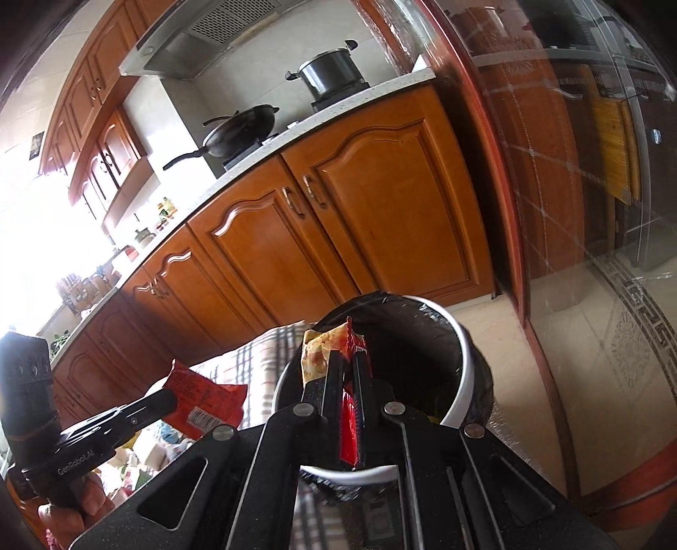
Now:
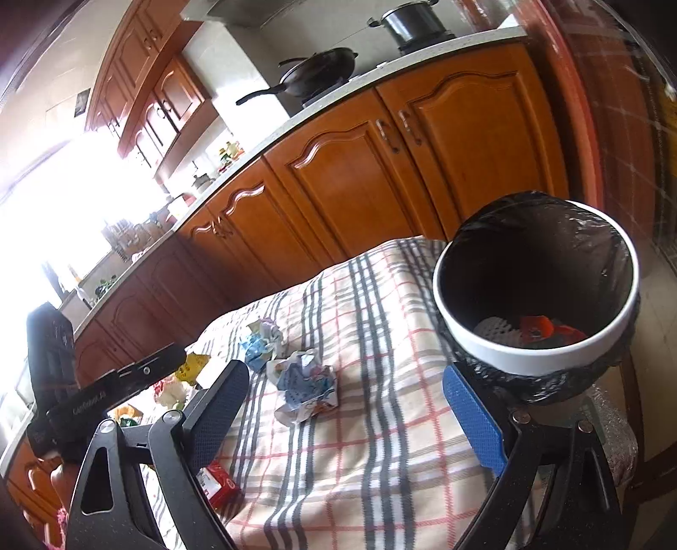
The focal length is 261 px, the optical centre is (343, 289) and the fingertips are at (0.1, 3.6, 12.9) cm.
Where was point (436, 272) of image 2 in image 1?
[283, 377]
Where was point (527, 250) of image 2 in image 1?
[388, 340]
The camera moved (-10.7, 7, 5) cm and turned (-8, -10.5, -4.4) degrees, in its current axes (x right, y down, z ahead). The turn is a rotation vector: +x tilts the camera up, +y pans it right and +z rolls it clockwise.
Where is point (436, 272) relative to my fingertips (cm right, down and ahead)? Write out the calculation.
In image 1: (283, 377)
Lens distortion: too large to triangulate
Depth by eye ≈ 22.3 cm
Right of the camera ≈ 8.4 cm
Down from the camera ≈ -1.5 cm
From the fingertips = (right, down, depth) − fingertips = (8.4, -1.5, 22.3) − (0.1, 3.6, 12.9) = (8.3, -5.1, 9.4) cm
If I closed now, would that point be between the fingertips? no
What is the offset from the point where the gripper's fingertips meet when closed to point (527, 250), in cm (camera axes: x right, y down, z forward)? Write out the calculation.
In image 1: (388, 340)
Lens distortion: too large to triangulate
Depth by eye ≈ 24.3 cm
Right of the camera ≈ 21.2 cm
Down from the camera ≈ -4.5 cm
From the fingertips = (right, down, depth) − fingertips = (21.2, -4.5, 24.3) − (0.1, 3.6, 12.9) = (21.1, -8.1, 11.4) cm
If I closed now, would that point be between the fingertips? no
